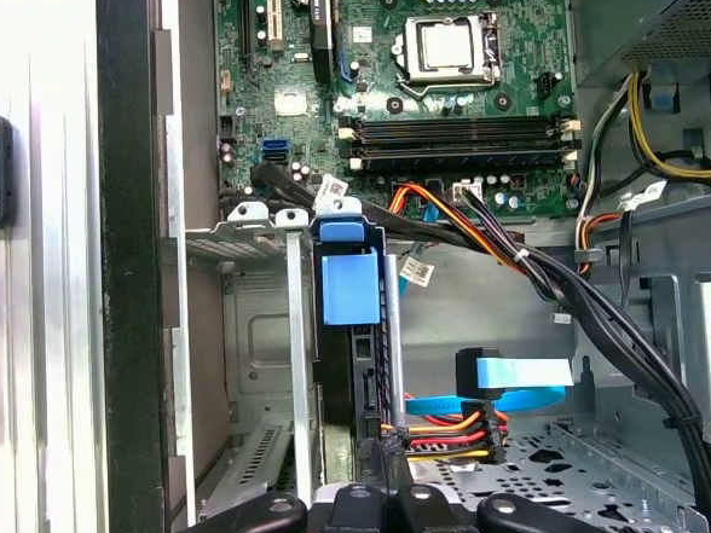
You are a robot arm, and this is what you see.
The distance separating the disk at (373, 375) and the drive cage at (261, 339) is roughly 16.1 cm.
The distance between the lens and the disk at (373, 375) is 18.4 cm.
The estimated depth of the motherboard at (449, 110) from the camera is 32.8 cm.
